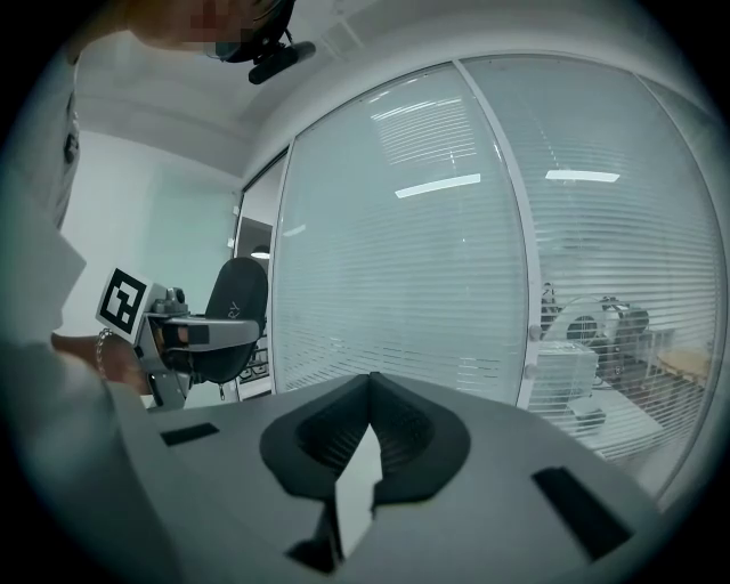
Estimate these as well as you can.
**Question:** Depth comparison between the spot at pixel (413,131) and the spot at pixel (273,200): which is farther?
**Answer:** The spot at pixel (273,200).

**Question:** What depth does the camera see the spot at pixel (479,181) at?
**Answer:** 40.3 cm.

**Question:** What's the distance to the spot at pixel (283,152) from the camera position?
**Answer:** 104.5 cm.

